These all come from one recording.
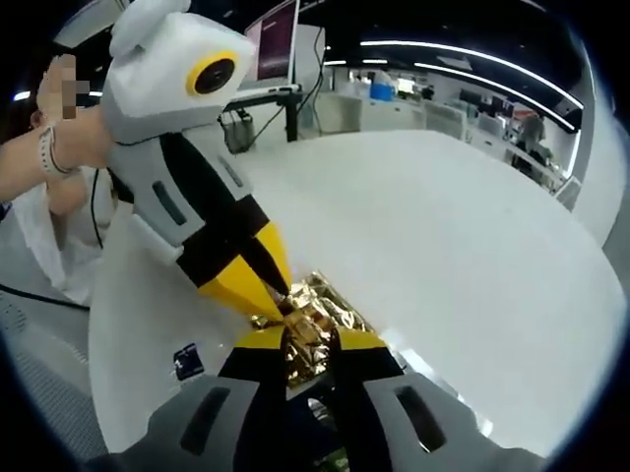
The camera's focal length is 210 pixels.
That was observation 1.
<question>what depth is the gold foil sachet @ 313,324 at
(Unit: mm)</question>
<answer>128 mm</answer>
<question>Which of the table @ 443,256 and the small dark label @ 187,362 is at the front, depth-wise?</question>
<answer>The small dark label</answer>
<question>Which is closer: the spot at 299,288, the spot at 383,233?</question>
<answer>The spot at 299,288</answer>
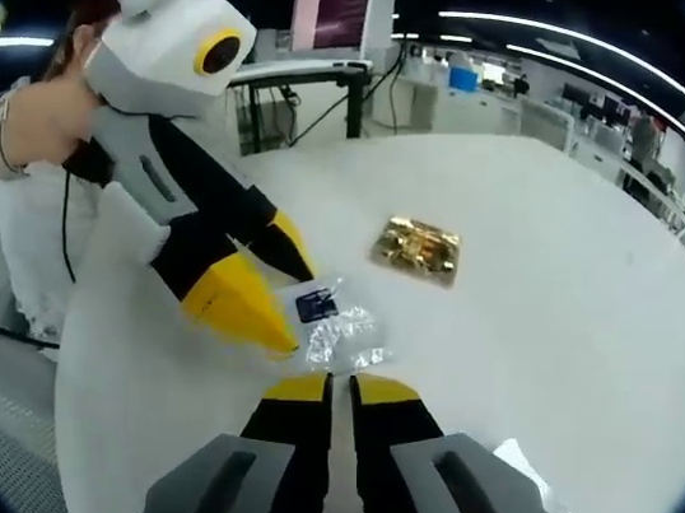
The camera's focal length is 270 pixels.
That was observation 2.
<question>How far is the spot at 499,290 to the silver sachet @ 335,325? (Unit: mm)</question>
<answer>121 mm</answer>
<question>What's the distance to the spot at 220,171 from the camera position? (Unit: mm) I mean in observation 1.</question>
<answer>117 mm</answer>
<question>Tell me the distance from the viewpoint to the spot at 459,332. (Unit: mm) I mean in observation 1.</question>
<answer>113 mm</answer>
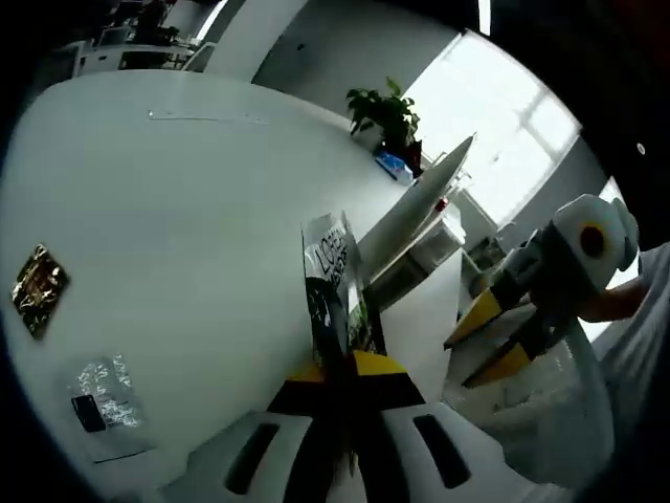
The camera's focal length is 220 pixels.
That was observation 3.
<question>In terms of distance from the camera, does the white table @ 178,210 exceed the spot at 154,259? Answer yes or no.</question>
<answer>Yes</answer>
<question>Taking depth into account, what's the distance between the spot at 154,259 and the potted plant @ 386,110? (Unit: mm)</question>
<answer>963 mm</answer>
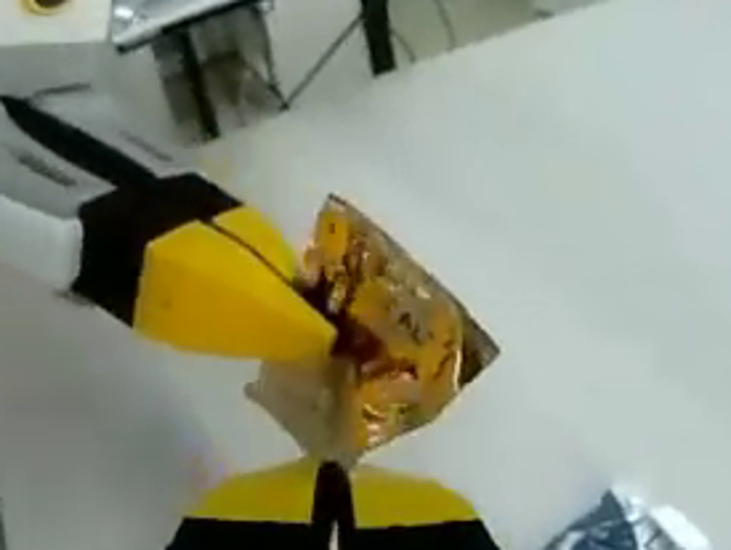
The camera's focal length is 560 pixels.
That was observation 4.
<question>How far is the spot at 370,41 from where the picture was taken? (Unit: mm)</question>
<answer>680 mm</answer>
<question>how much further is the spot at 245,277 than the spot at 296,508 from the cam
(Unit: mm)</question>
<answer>39 mm</answer>
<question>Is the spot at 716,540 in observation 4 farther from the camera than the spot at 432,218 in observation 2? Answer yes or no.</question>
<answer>No</answer>
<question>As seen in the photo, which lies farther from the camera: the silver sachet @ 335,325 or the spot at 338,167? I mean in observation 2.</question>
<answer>The spot at 338,167</answer>
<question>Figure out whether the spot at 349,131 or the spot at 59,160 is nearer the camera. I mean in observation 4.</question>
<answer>The spot at 59,160</answer>
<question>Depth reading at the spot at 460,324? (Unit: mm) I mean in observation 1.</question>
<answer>118 mm</answer>
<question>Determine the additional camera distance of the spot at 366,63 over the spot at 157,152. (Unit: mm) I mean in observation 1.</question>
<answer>3572 mm</answer>
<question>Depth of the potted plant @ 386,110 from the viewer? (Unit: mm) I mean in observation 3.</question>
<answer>792 mm</answer>
